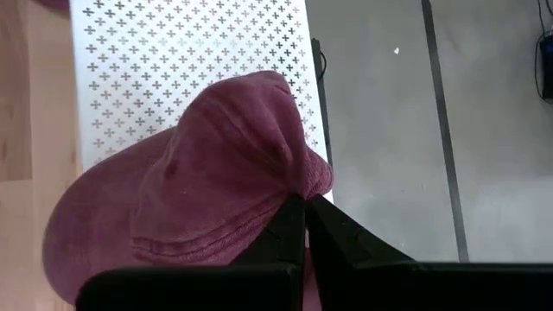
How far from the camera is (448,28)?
5.840 ft

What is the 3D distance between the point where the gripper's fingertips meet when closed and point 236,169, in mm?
34

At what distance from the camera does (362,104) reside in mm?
1489

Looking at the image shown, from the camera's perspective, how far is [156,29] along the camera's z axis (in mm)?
245

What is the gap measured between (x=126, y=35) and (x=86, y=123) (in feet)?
0.27

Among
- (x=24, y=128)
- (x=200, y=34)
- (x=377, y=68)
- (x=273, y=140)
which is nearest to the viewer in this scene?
(x=273, y=140)

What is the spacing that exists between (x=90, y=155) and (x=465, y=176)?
1.92 m

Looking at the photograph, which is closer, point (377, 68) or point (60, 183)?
point (60, 183)

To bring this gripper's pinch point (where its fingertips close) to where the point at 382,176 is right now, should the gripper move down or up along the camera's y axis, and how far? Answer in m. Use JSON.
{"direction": "down", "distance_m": 0.088}

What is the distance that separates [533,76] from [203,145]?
2.68 metres

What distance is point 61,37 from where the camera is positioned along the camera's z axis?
0.35 metres

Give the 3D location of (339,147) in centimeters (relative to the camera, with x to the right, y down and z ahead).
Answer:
(28.7, -4.6, 141.0)

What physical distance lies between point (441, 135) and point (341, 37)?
82.0 centimetres

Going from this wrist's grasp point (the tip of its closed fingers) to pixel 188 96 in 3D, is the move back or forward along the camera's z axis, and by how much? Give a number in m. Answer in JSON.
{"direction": "forward", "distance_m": 0.139}

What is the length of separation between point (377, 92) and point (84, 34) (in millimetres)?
1491

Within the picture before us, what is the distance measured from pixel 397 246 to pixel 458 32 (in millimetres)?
1430

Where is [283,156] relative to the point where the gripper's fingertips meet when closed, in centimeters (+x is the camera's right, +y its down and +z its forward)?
(-1.0, -1.8, 0.1)

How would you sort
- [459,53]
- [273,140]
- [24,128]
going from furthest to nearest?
[459,53] > [24,128] > [273,140]

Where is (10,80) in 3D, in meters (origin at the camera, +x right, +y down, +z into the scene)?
(-0.317, -0.089, 0.325)

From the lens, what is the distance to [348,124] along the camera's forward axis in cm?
144.4

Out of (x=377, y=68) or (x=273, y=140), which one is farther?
(x=377, y=68)

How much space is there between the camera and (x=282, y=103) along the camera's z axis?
121 mm

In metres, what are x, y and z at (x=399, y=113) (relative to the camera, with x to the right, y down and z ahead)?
(0.658, -0.239, 1.564)

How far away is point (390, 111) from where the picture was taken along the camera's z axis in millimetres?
1542

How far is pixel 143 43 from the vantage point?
24.0cm

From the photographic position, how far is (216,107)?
4.76 inches

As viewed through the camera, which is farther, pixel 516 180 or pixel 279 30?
pixel 516 180
